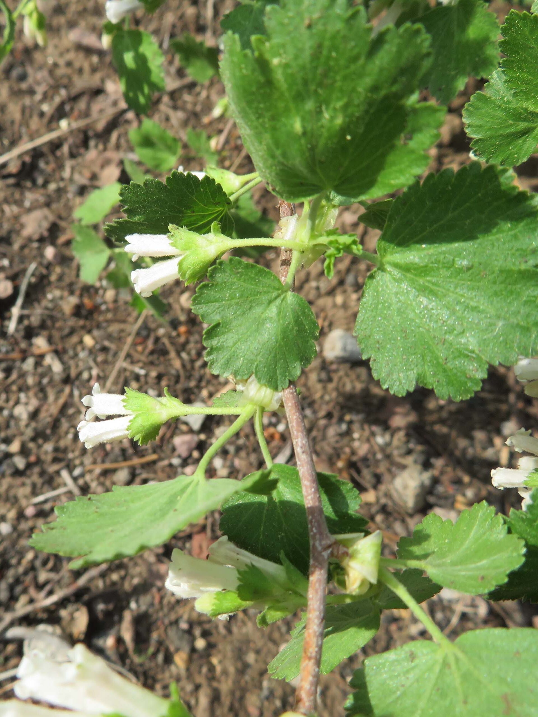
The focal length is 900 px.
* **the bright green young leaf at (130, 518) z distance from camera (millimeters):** 107
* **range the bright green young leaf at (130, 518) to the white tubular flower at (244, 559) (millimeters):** 19
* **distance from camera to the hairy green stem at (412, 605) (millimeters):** 109
